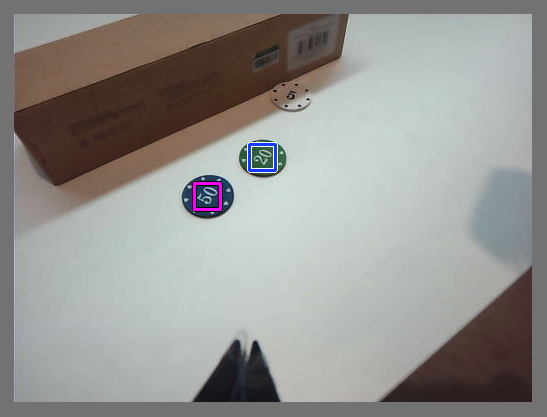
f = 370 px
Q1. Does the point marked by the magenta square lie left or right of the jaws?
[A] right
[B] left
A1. [B] left

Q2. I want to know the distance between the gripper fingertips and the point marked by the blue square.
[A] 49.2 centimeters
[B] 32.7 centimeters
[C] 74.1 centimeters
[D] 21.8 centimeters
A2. [D] 21.8 centimeters

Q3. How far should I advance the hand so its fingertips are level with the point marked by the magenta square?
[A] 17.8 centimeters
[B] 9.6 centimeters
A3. [A] 17.8 centimeters

